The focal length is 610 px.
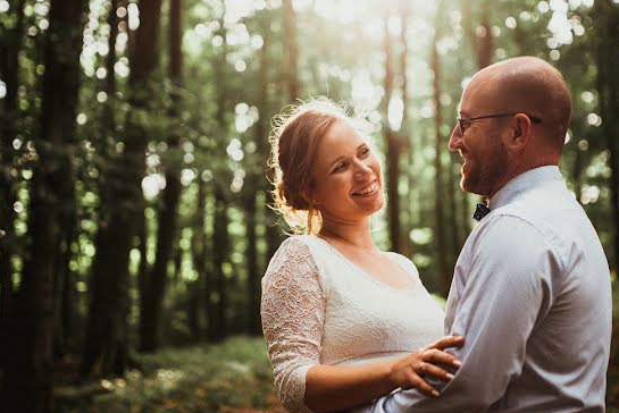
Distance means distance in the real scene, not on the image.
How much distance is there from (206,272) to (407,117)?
12.0 metres

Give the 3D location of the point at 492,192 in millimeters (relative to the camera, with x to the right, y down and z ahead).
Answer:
(677, -53, 2231)

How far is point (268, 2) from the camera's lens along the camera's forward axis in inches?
853

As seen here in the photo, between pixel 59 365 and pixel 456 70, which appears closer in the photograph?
pixel 59 365

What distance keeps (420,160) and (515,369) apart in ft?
119

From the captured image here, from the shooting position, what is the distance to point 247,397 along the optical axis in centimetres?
1244

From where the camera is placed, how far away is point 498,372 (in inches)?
69.0

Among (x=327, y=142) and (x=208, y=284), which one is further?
(x=208, y=284)

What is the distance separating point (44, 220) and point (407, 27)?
13572mm

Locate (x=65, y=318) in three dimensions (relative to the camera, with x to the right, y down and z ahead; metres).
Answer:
(-7.71, 3.55, 19.95)

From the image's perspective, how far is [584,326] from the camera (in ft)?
6.31

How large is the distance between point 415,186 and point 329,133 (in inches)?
1424

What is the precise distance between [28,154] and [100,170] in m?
1.20

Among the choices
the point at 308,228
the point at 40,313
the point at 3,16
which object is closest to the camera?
the point at 308,228

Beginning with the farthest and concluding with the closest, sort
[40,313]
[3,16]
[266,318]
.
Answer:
[3,16] > [40,313] > [266,318]

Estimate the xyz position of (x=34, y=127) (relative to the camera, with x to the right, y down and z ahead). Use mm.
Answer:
(-3670, -1059, 8451)

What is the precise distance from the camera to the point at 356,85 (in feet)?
88.2

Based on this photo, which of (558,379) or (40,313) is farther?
(40,313)

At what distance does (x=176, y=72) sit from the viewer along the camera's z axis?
16.5 m

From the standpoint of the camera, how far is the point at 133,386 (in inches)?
503

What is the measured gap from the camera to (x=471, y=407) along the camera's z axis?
177 cm

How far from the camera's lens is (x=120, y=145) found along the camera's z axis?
10.8 m

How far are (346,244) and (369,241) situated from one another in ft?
0.58
